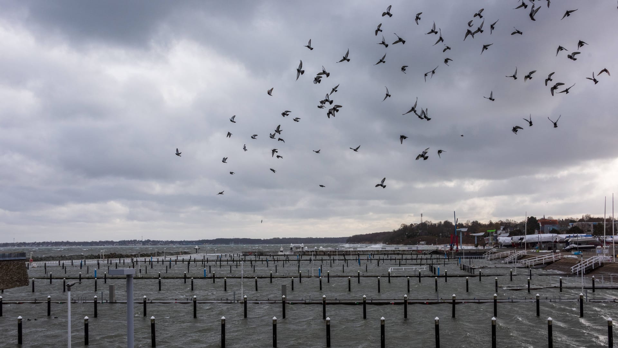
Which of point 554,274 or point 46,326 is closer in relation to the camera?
point 46,326

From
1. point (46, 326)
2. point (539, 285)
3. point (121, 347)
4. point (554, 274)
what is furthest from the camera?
point (554, 274)

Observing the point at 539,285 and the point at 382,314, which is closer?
the point at 382,314

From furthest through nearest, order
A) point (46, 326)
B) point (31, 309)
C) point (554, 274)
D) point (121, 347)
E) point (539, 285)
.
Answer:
point (554, 274) → point (539, 285) → point (31, 309) → point (46, 326) → point (121, 347)

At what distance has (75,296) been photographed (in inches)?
2170

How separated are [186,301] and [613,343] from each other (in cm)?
3789

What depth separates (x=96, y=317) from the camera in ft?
134

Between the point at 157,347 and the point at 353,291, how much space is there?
32095 mm

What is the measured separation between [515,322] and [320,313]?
16424 mm

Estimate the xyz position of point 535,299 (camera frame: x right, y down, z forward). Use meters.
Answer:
(21.85, 12.10, 44.28)

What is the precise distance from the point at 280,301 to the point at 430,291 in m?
23.2

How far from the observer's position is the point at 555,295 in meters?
49.1

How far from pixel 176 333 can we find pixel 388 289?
34.3 m

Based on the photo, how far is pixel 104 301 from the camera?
4903 centimetres

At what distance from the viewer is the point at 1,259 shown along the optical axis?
47.9 m

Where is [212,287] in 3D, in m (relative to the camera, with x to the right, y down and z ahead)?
(-14.02, 16.46, 66.75)

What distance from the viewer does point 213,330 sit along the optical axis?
119 feet

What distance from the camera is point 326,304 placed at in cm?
4603

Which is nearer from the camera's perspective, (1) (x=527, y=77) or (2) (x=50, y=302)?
(1) (x=527, y=77)

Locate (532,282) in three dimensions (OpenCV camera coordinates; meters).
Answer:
(31.84, 15.43, 65.38)

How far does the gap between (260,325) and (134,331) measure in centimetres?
978

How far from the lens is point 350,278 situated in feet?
221

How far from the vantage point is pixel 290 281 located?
72.0 m
